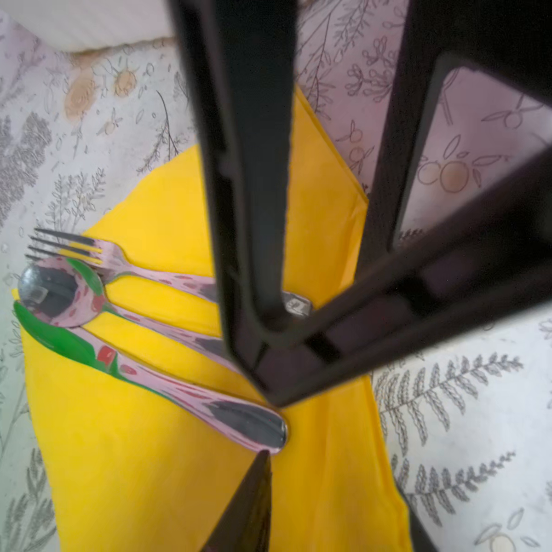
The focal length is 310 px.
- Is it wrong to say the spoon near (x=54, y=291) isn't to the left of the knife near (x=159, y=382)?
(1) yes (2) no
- (1)
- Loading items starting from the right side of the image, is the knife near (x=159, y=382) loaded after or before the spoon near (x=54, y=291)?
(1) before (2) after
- (1)
